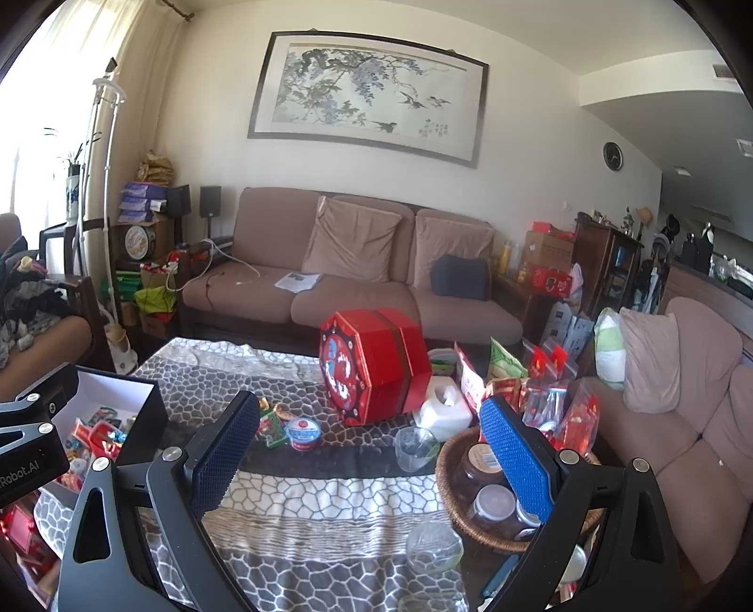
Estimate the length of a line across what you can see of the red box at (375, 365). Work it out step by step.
Real size: about 25.3 cm
Edge pixels: (360, 309), (389, 418)
Size in the image = sqrt((389 - 360)^2 + (418 - 309)^2) = 113 px
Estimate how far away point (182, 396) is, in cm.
62.9
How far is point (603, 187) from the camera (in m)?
1.98
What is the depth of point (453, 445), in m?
0.56
